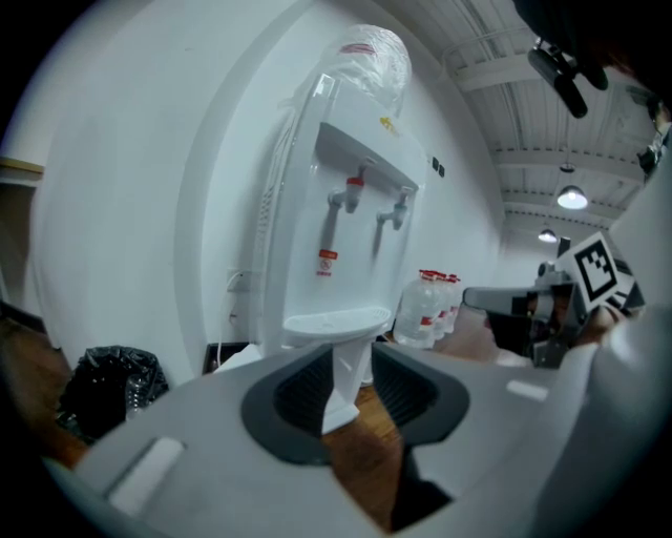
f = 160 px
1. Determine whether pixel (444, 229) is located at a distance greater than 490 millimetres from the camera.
Yes
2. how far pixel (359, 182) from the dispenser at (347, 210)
Best guess: 42 millimetres.
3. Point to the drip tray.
(331, 324)
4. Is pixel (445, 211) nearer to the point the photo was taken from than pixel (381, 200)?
No
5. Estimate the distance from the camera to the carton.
I don't see any carton in this image.
